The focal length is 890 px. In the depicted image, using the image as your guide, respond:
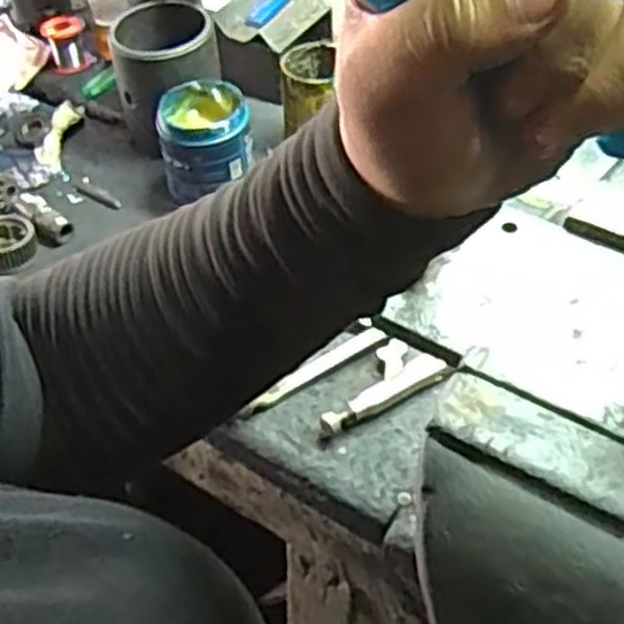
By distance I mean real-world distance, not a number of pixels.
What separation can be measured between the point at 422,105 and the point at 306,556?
594mm

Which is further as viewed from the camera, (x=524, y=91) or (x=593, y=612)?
(x=593, y=612)

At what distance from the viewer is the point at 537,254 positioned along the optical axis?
0.466 m

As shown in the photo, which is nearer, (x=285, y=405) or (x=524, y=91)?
(x=524, y=91)

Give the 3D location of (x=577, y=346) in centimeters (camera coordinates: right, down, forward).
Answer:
(12.4, 1.6, 42.4)

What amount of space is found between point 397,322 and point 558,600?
0.477 feet

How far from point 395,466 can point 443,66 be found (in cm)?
52.2

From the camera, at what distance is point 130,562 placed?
0.266 m

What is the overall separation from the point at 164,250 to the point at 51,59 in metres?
0.886

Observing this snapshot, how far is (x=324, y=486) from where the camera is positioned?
68.8 centimetres

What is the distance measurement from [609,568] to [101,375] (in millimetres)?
206

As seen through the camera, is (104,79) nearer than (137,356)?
No

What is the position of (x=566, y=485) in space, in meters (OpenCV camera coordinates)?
(0.101, 0.068, 0.363)

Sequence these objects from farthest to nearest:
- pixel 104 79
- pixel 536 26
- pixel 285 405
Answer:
1. pixel 104 79
2. pixel 285 405
3. pixel 536 26

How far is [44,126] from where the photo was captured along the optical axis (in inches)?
39.37

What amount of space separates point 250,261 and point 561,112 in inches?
4.55

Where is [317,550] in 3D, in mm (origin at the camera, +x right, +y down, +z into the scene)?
(4, 193, 735)

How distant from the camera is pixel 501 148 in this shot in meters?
0.228

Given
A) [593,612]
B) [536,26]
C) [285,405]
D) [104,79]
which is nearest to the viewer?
[536,26]

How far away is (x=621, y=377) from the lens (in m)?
0.413

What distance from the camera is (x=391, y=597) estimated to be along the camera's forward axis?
709 mm

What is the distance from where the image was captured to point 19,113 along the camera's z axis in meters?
1.035

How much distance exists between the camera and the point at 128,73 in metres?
0.919
